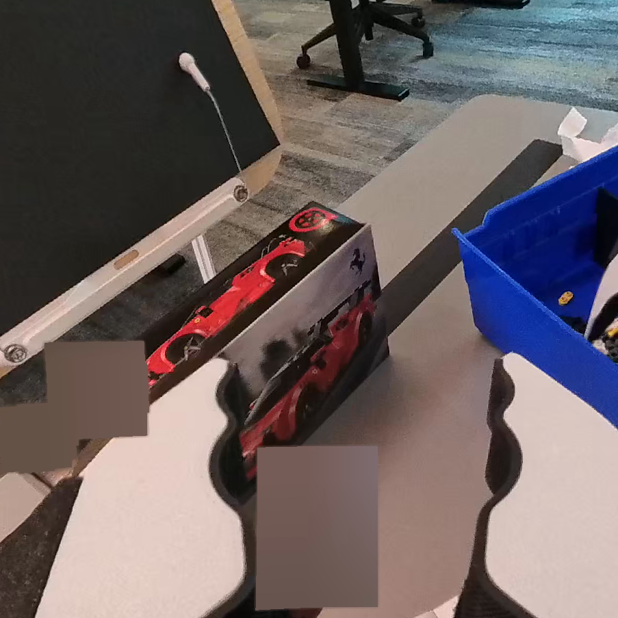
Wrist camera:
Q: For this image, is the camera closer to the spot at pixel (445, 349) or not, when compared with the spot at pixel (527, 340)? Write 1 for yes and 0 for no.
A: 0
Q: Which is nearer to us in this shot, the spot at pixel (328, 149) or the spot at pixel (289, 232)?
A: The spot at pixel (289, 232).
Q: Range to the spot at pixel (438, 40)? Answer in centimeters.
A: 290.8 cm.
